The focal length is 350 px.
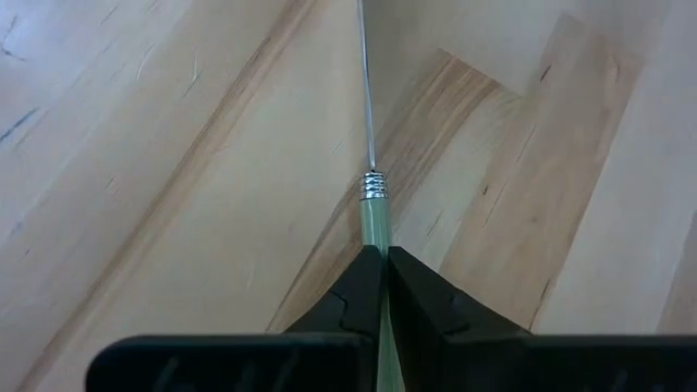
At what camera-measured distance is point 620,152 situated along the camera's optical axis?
0.15 metres

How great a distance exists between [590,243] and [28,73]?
21.8cm

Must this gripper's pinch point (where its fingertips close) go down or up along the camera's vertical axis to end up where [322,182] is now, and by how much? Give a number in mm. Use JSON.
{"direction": "up", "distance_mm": 25}

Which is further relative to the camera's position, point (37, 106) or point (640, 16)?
point (640, 16)

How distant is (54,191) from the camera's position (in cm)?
11.8

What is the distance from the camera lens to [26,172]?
11.8cm

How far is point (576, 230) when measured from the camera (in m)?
0.14

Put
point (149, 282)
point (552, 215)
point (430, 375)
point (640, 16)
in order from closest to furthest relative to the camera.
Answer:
1. point (430, 375)
2. point (149, 282)
3. point (552, 215)
4. point (640, 16)

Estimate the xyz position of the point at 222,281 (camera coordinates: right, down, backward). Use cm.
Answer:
(-4.4, 2.8, -12.0)

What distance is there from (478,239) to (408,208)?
1.15 inches

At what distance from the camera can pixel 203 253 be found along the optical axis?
0.12 m

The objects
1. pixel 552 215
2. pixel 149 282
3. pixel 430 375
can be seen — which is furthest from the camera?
pixel 552 215

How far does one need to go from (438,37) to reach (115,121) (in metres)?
0.13

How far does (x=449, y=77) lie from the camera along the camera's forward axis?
0.14 m

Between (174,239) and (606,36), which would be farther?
(606,36)

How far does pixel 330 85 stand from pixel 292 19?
0.103ft

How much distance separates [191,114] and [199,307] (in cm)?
6.8

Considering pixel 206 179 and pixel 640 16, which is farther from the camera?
pixel 640 16

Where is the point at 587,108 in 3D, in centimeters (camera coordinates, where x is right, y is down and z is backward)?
(10.0, -3.9, -14.8)

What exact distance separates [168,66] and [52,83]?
3.9cm

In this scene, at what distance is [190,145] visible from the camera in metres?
0.13

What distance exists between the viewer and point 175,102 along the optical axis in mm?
128

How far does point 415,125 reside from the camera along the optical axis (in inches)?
5.42

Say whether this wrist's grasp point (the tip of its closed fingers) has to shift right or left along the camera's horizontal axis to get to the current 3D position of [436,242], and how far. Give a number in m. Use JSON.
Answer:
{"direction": "right", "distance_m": 0.021}

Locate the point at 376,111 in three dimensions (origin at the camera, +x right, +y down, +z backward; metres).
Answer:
(0.010, -0.034, -0.137)

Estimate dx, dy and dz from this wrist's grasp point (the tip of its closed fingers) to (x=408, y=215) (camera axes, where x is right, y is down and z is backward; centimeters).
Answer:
(1.1, -1.3, -2.2)

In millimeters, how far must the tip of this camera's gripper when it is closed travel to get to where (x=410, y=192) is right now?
34
